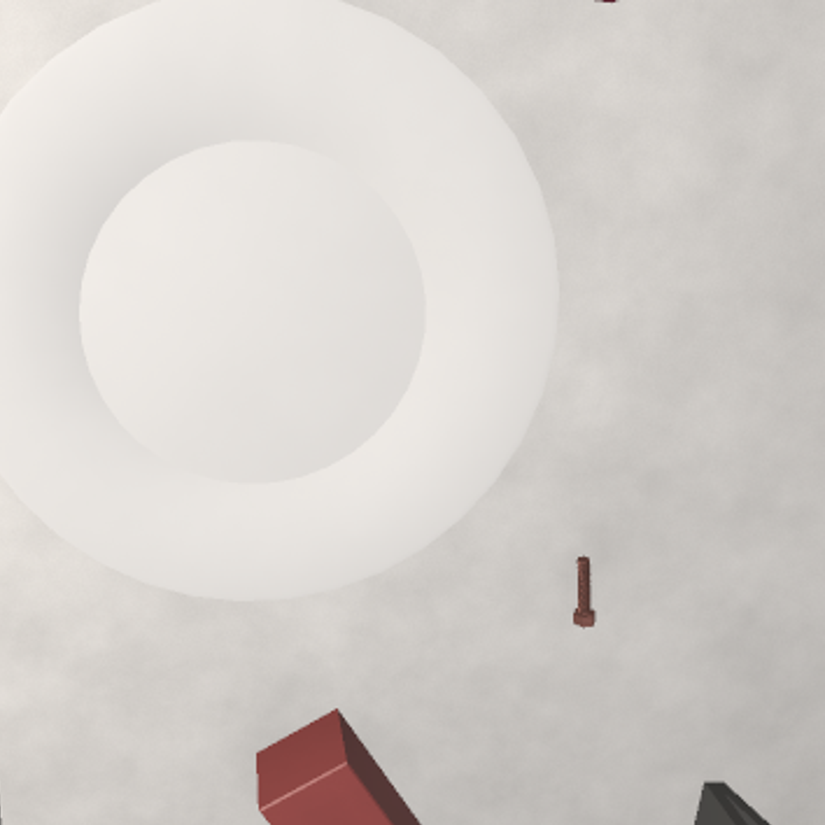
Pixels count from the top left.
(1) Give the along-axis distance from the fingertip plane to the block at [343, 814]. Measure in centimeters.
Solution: 25.5cm
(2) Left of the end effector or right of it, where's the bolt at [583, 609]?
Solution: Right
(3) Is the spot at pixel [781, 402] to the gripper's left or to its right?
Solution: Right
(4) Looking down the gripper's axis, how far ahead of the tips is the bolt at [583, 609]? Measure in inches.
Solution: 11.7in
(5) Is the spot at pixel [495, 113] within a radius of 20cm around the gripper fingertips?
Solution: No
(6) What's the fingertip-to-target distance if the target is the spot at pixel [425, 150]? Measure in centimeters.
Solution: 30.9cm
